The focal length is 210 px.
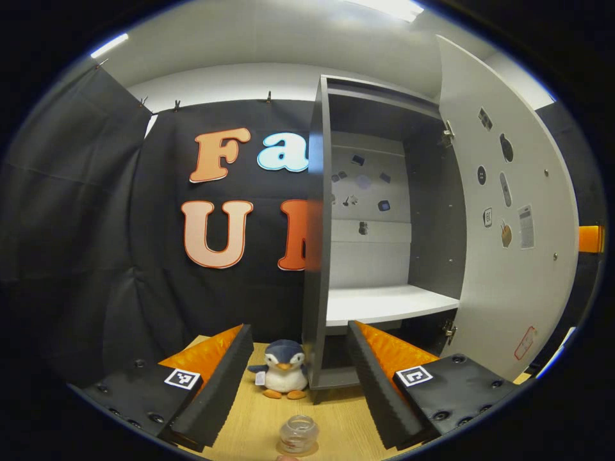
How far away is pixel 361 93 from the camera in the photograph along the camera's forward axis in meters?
0.39

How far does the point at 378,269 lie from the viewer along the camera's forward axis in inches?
24.29

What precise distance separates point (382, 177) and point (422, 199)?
162 millimetres

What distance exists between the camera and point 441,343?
36.9 cm

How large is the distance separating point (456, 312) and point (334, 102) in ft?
2.17

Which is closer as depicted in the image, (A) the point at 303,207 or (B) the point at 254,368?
(B) the point at 254,368

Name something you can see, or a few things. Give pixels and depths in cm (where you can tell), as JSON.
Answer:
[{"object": "plush penguin", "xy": [282, 374], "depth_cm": 37.3}, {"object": "clear bottle", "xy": [297, 434]}, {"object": "grey cabinet", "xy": [317, 257]}, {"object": "cabinet door", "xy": [502, 269]}]

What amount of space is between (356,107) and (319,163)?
0.864 ft

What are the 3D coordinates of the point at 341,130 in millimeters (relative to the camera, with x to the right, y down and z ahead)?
(121, -395, 628)

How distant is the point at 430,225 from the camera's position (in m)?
0.53

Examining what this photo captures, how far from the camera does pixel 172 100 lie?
791mm

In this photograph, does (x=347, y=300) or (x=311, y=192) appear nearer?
(x=347, y=300)

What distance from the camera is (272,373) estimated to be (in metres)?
0.38

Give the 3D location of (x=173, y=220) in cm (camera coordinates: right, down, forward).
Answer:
(-56.4, -5.0, 73.0)

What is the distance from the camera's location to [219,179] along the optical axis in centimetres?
75.8

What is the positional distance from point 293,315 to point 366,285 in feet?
1.06

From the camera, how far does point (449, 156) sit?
0.42m
